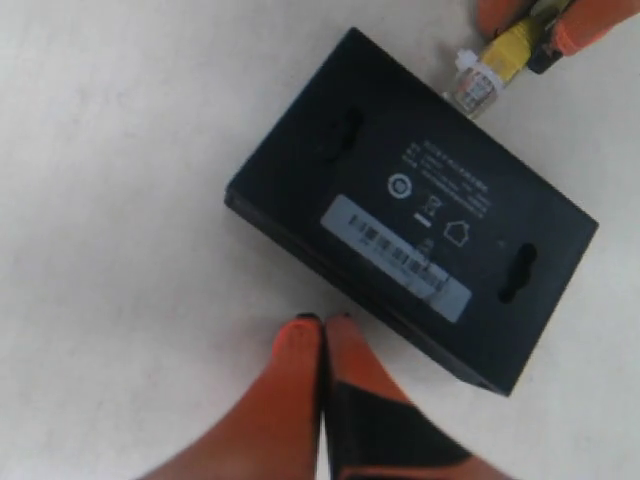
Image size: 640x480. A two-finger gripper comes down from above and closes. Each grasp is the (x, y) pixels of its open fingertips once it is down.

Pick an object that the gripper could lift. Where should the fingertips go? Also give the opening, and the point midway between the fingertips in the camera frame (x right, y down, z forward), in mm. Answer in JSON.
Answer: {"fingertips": [[296, 325], [466, 105]], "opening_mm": 81, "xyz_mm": [19, -3, 136]}

